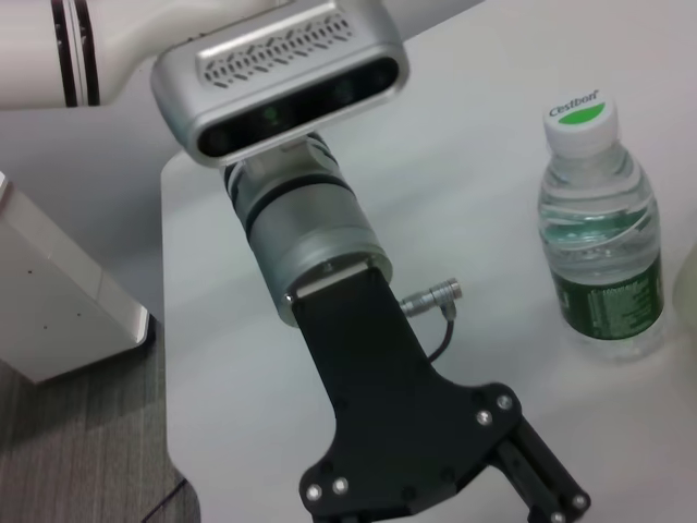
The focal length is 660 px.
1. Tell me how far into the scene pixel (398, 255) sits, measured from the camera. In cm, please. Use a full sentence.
Relative to the camera, pixel (398, 255) sits at a depth of 53.2 cm.
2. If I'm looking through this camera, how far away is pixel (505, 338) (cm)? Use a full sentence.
Relative to the camera, pixel (505, 338) sits at a depth of 44.6 cm.
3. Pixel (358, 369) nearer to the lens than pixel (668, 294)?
Yes.
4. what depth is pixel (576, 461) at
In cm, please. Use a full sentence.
Seen from the camera, pixel (576, 461) lies at a depth of 37.9 cm.
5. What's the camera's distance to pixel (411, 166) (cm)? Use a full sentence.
Pixel (411, 166) is at a depth of 59.6 cm.
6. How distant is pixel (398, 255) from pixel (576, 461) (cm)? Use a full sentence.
The straight-line distance between pixel (576, 461) and pixel (398, 255) is 21.5 cm.
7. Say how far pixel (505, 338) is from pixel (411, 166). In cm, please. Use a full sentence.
The vector from pixel (505, 338) to pixel (411, 166) has a length of 21.1 cm.
